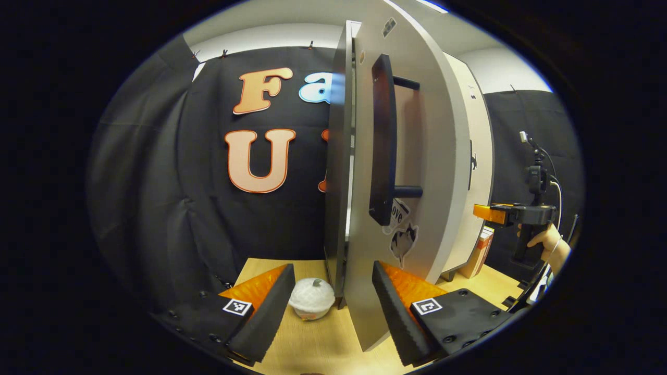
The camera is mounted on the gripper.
Question: Along the viewing direction, how far away is the spot at pixel (404,140)? I need it in centimetres. Round it.
Answer: 14 centimeters.

Question: More than 30 centimeters between the camera and the spot at pixel (398,263)? (yes/no)
Answer: No.

Question: The spot at pixel (394,307) is how far from the camera? I need it in centimetres. Round it.
Answer: 7 centimeters.

Question: In the actual world, the spot at pixel (394,307) is how far from the spot at pixel (404,140)? I need it in centimetres. Round it.
Answer: 15 centimeters.

Question: Please tell me the depth of the spot at pixel (338,242) as seen from the camera. I need it in centimetres. Round it.
Answer: 35 centimeters.

Question: Of the spot at pixel (326,71) and the spot at pixel (442,99), which is a longer way from the camera?
Answer: The spot at pixel (326,71).

Question: how far away is the spot at pixel (398,263) from the spot at pixel (326,71)
I need it in centimetres. Round it.
Answer: 97 centimeters.

Question: Need depth of the spot at pixel (225,284) from the camera. I need it in centimetres. Round it.
Answer: 73 centimeters.

